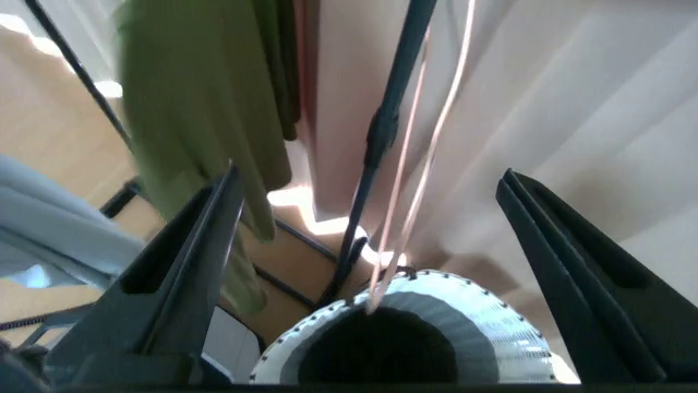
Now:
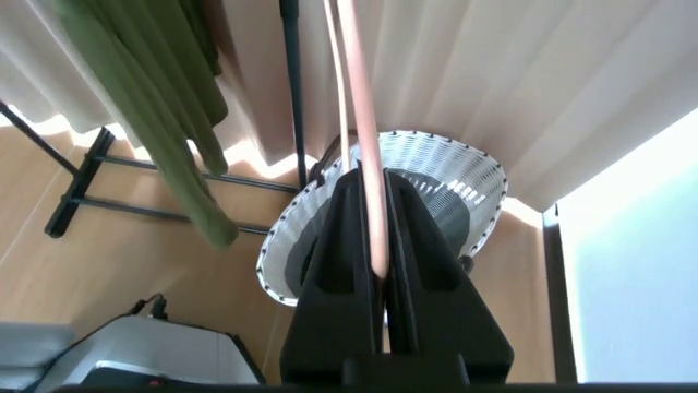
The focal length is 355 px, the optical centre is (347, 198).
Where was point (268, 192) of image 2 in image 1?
[307, 250]
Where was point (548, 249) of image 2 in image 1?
out of view
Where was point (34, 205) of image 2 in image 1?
[100, 181]
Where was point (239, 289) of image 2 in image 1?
hidden
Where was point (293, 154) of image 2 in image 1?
[346, 219]
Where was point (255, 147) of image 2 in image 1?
[310, 199]
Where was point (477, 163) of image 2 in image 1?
[527, 336]
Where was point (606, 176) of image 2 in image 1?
out of view
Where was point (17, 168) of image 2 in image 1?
[100, 142]
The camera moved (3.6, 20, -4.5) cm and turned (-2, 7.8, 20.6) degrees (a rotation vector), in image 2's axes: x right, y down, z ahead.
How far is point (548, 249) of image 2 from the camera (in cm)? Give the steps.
In image 1: out of view, so can't triangulate
Depth by eye: about 111.6 cm
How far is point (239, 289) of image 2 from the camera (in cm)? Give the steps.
In image 1: hidden, so can't triangulate
Depth by eye: about 102.1 cm
